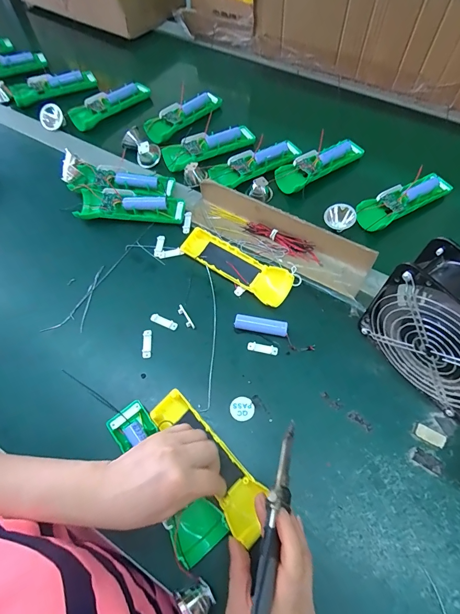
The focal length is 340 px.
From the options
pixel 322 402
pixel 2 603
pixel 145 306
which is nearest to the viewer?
pixel 2 603

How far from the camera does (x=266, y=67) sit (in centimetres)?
78.7

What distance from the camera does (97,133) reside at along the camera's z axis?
2.219ft

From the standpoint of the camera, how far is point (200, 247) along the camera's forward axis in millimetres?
504

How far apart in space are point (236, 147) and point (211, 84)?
46.5cm

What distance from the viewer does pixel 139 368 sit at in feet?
1.404

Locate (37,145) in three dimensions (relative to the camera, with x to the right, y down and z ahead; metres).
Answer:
(-0.376, -0.315, 0.670)

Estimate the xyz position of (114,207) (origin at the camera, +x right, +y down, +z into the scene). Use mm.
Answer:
(-177, -153, 528)

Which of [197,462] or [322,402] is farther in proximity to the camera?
[322,402]

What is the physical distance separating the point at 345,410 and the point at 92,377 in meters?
0.306

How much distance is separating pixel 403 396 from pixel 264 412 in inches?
6.42

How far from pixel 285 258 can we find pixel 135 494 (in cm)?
34.4

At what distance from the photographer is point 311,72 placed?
75.1 centimetres

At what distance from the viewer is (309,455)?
0.371 m

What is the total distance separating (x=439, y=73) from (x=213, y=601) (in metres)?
0.872

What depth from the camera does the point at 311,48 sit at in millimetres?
722

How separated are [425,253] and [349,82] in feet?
1.882

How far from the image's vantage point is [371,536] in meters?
0.337

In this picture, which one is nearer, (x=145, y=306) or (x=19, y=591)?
(x=19, y=591)

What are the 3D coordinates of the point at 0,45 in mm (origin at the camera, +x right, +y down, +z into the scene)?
(-565, -644, 844)

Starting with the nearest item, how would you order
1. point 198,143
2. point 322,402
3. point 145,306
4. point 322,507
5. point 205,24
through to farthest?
point 322,507 → point 322,402 → point 145,306 → point 198,143 → point 205,24

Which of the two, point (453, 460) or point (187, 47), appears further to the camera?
point (187, 47)

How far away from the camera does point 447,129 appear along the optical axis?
669 millimetres
